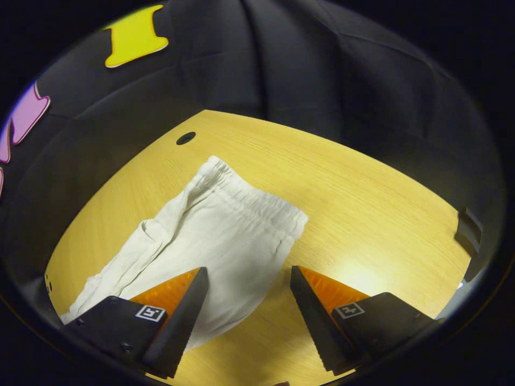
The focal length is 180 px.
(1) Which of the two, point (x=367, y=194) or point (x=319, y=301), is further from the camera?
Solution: Seen from the camera, of point (x=367, y=194) and point (x=319, y=301) the further one is point (x=367, y=194).
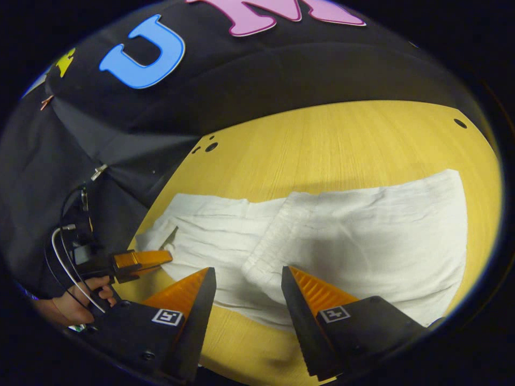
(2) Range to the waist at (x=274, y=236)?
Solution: The distance between the lens and the waist at (x=274, y=236) is 240 millimetres.
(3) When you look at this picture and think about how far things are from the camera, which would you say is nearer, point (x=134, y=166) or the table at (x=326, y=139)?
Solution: Of point (x=134, y=166) and the table at (x=326, y=139), the one in front from the camera's view is the table at (x=326, y=139).
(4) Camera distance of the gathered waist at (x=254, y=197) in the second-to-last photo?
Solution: The camera sees the gathered waist at (x=254, y=197) in the second-to-last photo at a depth of 206 millimetres.
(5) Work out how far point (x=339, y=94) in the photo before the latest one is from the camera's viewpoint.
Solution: From the lens, point (x=339, y=94) in the photo before the latest one is about 416 millimetres away.
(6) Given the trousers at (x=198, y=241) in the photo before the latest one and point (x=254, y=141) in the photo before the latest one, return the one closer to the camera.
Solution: Of point (x=254, y=141) in the photo before the latest one and the trousers at (x=198, y=241) in the photo before the latest one, the one nearer the lens is the trousers at (x=198, y=241) in the photo before the latest one.
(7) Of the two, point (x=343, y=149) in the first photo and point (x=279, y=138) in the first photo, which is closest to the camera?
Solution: Depth-wise, of point (x=343, y=149) in the first photo and point (x=279, y=138) in the first photo, the nearer is point (x=343, y=149) in the first photo.
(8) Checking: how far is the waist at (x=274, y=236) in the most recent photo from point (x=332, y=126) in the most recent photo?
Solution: Measured in 3D, the distance from the waist at (x=274, y=236) in the most recent photo to point (x=332, y=126) in the most recent photo is 354 millimetres.
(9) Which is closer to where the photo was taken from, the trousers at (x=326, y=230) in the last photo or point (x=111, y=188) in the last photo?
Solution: Of the trousers at (x=326, y=230) in the last photo and point (x=111, y=188) in the last photo, the one in front from the camera's view is the trousers at (x=326, y=230) in the last photo.
